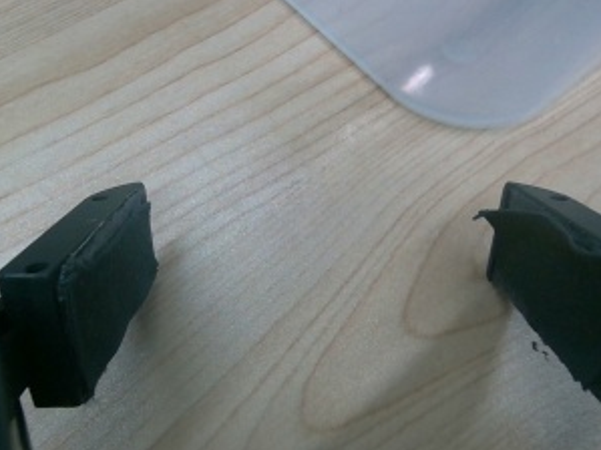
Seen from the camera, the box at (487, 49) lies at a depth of 13 cm.
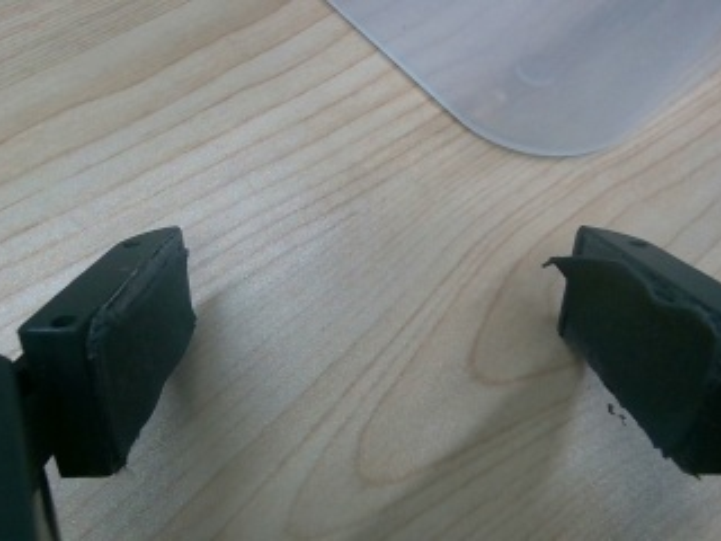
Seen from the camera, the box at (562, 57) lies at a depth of 14 cm.
